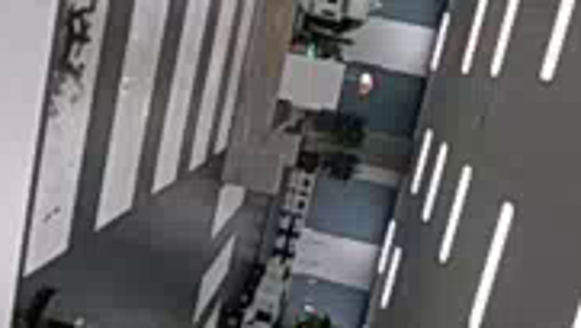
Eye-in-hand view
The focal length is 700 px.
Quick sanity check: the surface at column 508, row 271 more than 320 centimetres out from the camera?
Yes

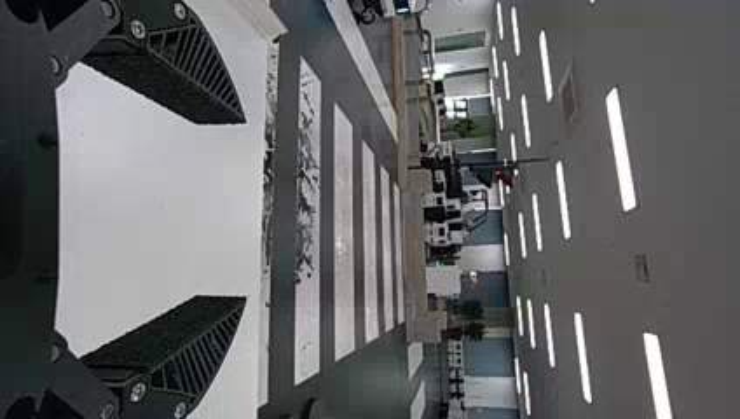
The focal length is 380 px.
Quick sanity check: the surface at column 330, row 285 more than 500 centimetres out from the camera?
No

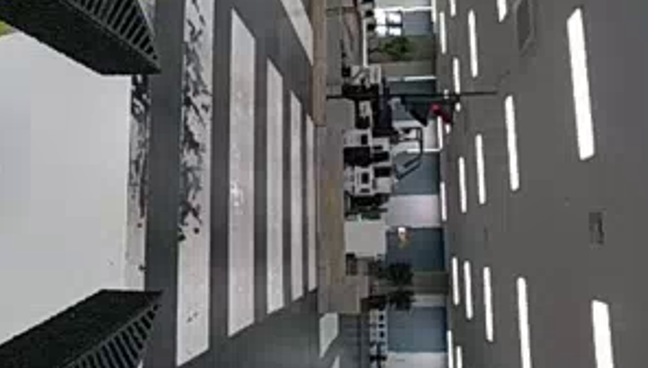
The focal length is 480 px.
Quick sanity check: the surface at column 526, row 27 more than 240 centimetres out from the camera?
Yes

